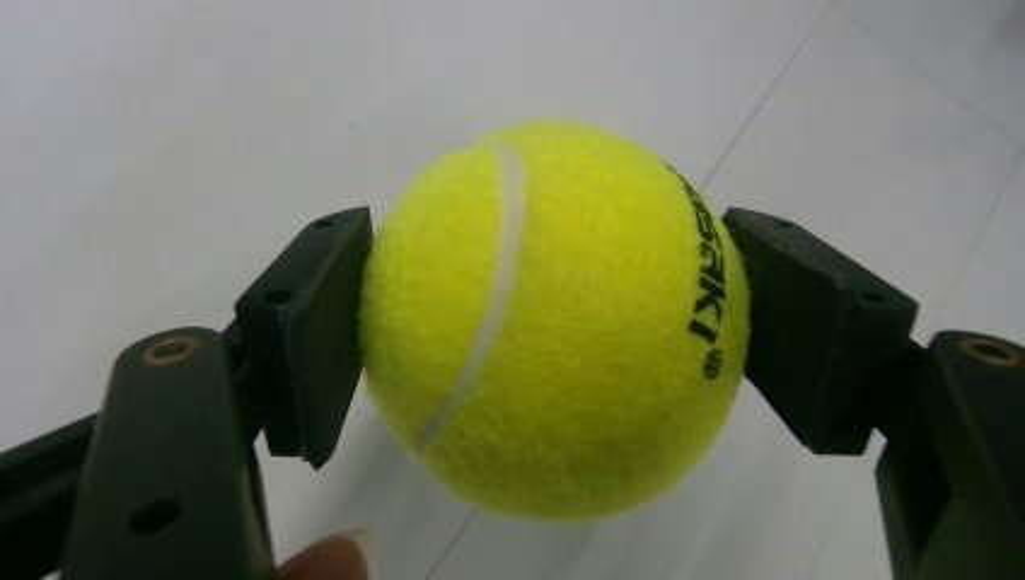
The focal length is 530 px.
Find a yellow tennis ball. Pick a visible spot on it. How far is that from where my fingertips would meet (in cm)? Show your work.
Where the fingertips would meet: pixel (535, 267), depth ≈ 10.8 cm
Yellow tennis ball: pixel (552, 322), depth ≈ 5.8 cm
Ahead = object depth − fingertip depth = 5.8 − 10.8 = -5.0 cm
Right of the fingertips ≈ 0.0 cm
Down from the fingertips ≈ 0.8 cm
Total distance = √(ahead² + right² + down²) = √((-5.0)² + 0.0² + 0.8²) = 5.1 cm
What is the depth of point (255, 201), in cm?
15.2
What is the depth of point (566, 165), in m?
0.06
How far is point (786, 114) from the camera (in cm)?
19.0
